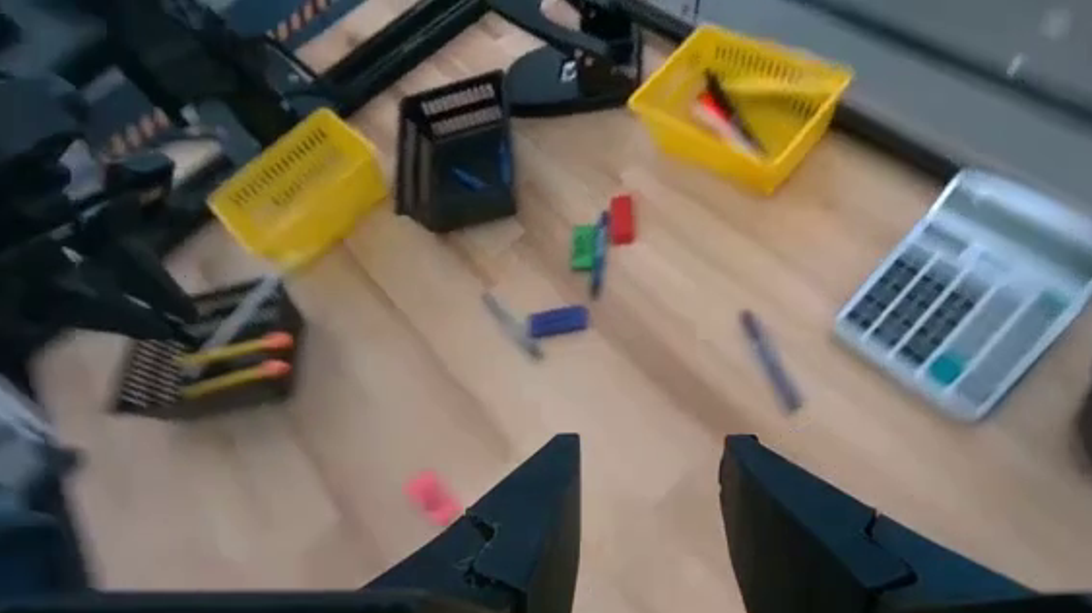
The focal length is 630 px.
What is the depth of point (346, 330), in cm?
58.2
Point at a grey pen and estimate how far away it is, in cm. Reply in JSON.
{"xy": [761, 344], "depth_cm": 47.6}
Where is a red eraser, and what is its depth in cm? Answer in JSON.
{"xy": [623, 204], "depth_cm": 56.5}
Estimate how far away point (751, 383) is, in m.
0.464
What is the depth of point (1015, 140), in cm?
146.5
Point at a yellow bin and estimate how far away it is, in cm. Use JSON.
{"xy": [786, 86], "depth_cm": 54.2}
